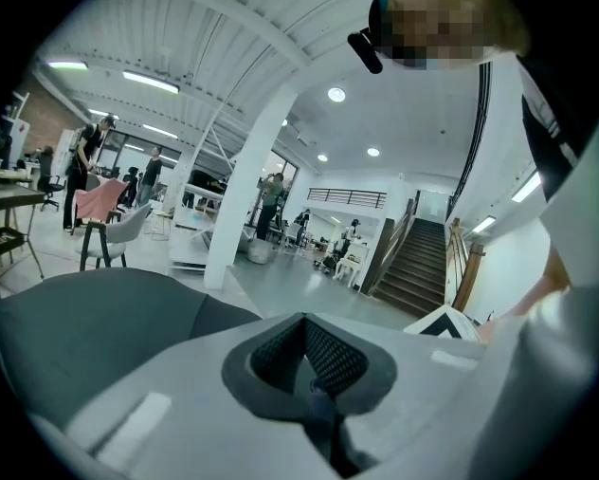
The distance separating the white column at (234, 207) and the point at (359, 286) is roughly 213.4 cm.
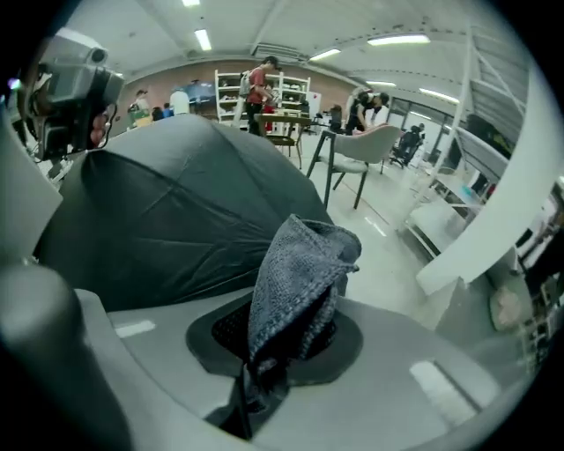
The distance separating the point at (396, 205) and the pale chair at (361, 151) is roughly 121.3 cm.
